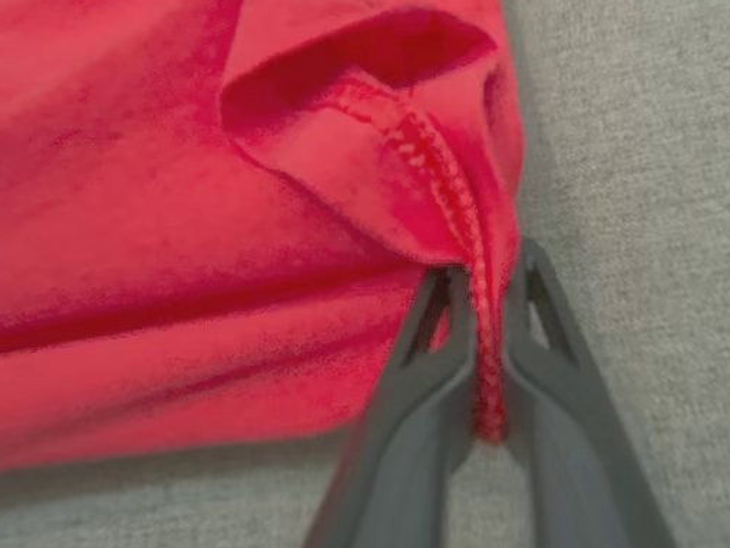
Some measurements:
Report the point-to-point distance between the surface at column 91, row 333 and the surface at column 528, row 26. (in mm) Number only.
115
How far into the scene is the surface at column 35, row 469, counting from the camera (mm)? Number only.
163
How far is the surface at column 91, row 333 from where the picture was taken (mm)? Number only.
154
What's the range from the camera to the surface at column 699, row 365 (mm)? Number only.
113
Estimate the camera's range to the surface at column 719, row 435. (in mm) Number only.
108
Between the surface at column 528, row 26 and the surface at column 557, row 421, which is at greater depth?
surface at column 528, row 26
